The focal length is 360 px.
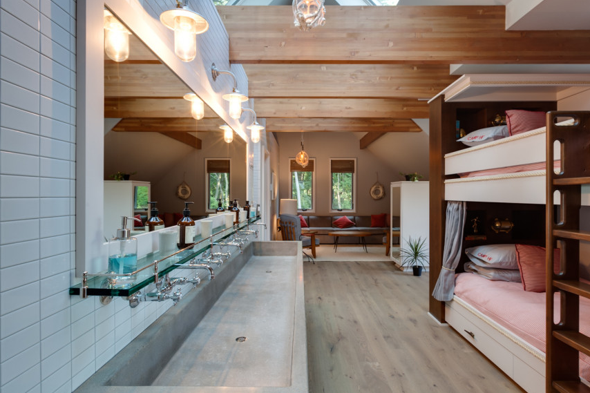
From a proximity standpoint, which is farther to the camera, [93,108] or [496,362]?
[496,362]

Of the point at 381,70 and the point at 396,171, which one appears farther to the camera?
the point at 396,171

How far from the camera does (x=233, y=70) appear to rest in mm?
3180

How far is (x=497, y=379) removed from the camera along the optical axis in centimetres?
246

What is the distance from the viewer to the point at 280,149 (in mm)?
9881

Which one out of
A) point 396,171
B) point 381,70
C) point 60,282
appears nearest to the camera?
point 60,282

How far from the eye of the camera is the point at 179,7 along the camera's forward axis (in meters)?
1.33

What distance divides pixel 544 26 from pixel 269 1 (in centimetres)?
273

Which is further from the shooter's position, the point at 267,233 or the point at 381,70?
the point at 267,233

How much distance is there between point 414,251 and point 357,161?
173 inches

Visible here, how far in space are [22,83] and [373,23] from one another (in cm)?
257

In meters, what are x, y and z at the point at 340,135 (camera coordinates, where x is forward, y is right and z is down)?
(9.81, 1.27, -1.70)

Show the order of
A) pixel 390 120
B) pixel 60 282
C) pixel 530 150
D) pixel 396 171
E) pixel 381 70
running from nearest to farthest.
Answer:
pixel 60 282 → pixel 530 150 → pixel 381 70 → pixel 390 120 → pixel 396 171

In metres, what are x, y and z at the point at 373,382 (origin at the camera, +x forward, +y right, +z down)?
(2.44, 0.55, 1.30)

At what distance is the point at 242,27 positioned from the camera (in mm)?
2862

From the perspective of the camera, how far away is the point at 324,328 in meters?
3.46

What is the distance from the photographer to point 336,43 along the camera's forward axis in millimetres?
2769

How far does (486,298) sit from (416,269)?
304 cm

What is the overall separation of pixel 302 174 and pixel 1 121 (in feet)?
30.5

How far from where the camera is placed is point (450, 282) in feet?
11.0

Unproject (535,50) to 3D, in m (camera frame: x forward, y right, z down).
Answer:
(2.68, 1.85, -1.12)

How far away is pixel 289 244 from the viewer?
141 inches

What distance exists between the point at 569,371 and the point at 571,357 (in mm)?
74
